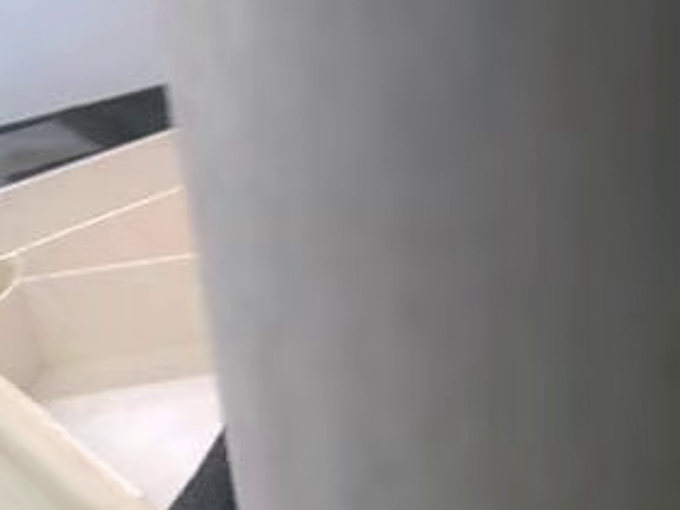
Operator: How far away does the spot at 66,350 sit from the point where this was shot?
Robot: 31.7 cm
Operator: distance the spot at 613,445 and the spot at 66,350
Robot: 28.5 cm
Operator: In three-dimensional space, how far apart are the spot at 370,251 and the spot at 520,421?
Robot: 1.2 cm
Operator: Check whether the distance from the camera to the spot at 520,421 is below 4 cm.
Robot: no
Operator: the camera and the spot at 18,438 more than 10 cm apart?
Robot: yes
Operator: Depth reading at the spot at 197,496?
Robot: 7.5 cm
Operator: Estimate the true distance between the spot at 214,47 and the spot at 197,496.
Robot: 3.7 cm
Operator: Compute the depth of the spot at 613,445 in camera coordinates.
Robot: 4.9 cm
